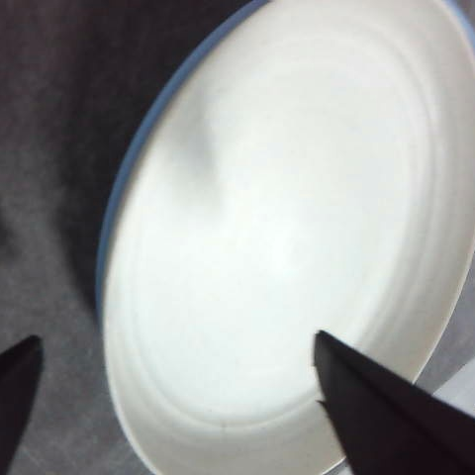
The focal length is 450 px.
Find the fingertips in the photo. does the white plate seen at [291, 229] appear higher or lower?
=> Higher.
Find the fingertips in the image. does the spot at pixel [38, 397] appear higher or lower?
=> Lower.
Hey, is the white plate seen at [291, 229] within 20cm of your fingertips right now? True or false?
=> True.
